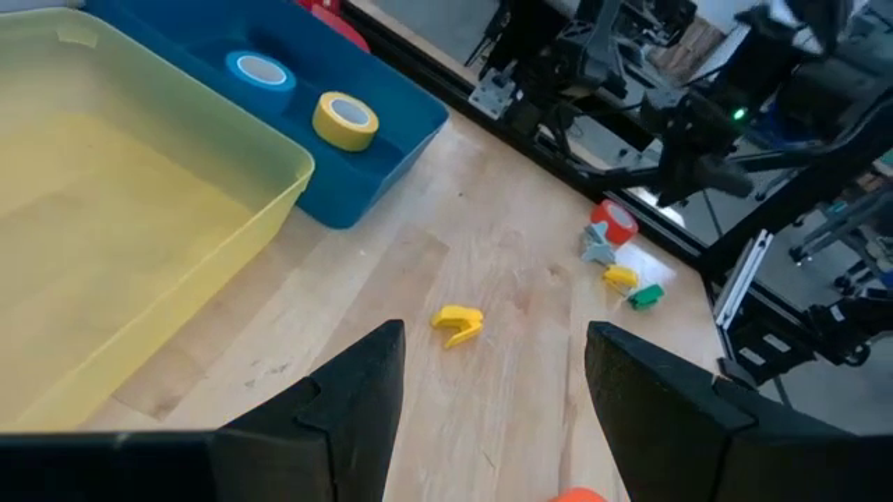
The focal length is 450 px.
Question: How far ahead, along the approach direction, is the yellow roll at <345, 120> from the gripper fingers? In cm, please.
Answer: about 34.9 centimetres

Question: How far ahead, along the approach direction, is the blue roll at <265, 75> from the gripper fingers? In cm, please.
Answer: about 34.8 centimetres

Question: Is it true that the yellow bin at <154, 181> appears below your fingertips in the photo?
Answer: no

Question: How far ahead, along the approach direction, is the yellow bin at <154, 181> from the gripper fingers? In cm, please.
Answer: about 21.4 centimetres

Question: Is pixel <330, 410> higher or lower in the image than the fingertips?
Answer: lower

